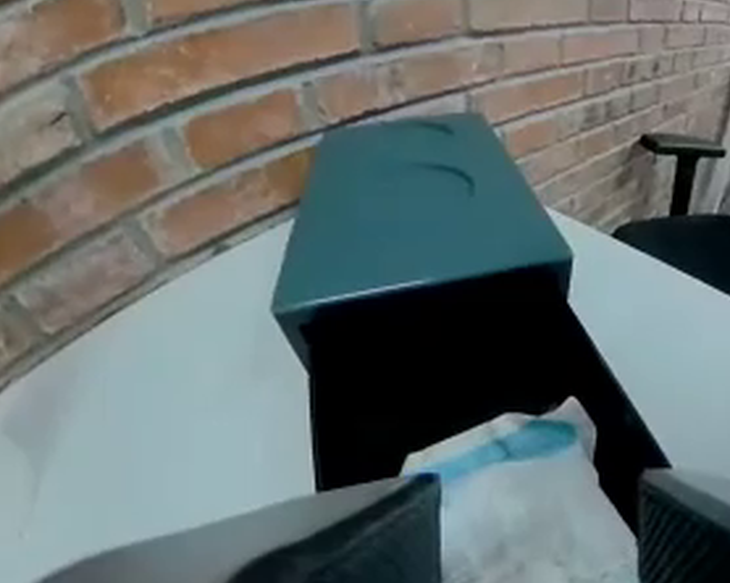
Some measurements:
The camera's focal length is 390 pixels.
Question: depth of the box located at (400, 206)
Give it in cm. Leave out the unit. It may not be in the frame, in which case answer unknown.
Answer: 24.7

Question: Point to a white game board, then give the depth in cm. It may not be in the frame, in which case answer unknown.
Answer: unknown

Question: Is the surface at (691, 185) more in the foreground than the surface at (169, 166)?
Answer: no

